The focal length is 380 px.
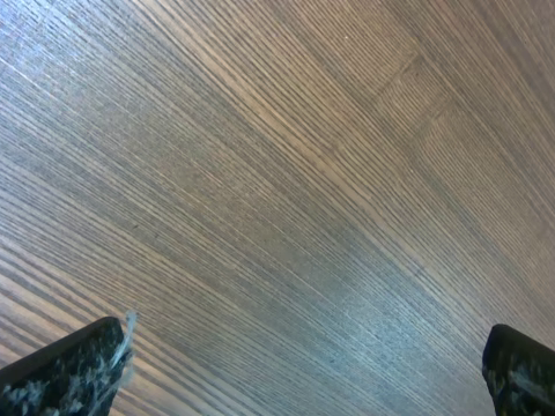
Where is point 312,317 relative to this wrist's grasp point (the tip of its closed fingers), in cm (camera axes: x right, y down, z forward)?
(1.5, 3.3, 13.5)

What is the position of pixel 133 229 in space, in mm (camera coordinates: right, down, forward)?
(-72, 11, 197)

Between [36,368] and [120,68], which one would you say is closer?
[36,368]

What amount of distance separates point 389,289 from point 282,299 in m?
0.072

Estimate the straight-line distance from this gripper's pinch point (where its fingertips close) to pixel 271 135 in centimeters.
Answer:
13.3

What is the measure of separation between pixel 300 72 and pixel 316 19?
0.096 feet

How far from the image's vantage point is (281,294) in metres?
0.223

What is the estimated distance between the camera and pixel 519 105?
24.1 centimetres

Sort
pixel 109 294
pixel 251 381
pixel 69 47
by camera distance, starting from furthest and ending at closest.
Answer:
pixel 251 381
pixel 109 294
pixel 69 47

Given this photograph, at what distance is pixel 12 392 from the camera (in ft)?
0.211

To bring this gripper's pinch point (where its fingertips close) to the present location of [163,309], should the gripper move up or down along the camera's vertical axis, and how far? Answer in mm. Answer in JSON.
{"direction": "down", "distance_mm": 20}

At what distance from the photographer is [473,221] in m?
0.248

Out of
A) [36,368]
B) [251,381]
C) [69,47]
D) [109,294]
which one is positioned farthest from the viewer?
[251,381]

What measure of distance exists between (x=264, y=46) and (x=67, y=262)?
146 millimetres

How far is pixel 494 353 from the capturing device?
3.47 inches

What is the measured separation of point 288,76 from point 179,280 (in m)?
0.124

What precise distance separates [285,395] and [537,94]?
263 mm

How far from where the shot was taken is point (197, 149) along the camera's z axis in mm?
197

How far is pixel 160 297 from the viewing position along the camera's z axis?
0.206m

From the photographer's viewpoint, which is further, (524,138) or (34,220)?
(524,138)

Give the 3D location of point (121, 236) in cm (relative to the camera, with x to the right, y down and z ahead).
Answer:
(-7.8, 1.4, 19.6)

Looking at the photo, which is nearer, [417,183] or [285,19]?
[285,19]

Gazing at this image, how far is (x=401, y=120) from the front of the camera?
0.222m

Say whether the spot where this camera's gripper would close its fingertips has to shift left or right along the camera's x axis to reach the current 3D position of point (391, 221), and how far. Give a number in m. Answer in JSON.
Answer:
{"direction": "right", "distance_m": 0.065}

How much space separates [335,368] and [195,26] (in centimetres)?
21.5

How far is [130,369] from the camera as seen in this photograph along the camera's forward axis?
20.8cm

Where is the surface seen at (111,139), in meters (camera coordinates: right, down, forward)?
(-0.079, -0.033, 0.187)
